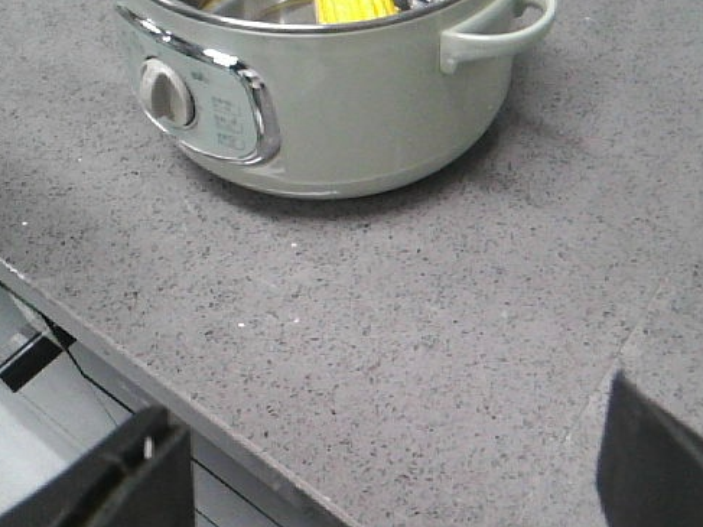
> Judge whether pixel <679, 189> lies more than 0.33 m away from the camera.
Yes
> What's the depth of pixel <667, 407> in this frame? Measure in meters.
Approximately 0.356 m.
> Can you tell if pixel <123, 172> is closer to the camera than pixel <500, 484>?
No
